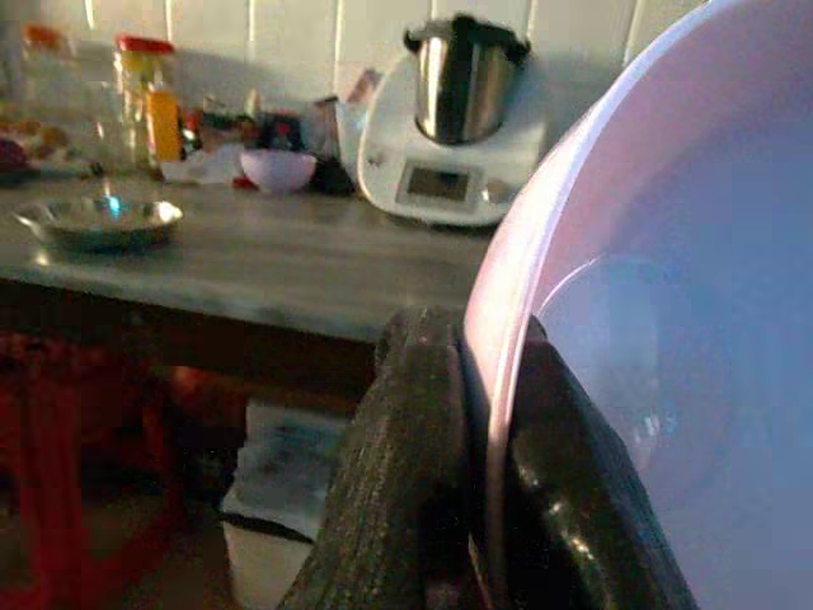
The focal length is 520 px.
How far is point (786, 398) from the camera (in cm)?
14.0
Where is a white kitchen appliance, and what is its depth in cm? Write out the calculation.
Location: (464, 184)
Edge pixels: (363, 138), (545, 142)
Span in the image = sqrt((545 - 363)^2 + (142 - 138)^2) = 182 px
Actual span: about 28.7 cm
Depth = focal length * actual span / span in the image = 520 * 28.7 / 182 = 82.0 cm
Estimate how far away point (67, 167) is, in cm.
85.7
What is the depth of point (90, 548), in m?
0.86
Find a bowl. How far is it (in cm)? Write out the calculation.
Location: (281, 172)
Edge pixels: (244, 172), (314, 172)
Span in the image = 314 - 244 = 70 px
Actual span: about 12.2 cm
Depth = focal length * actual span / span in the image = 520 * 12.2 / 70 = 90.6 cm
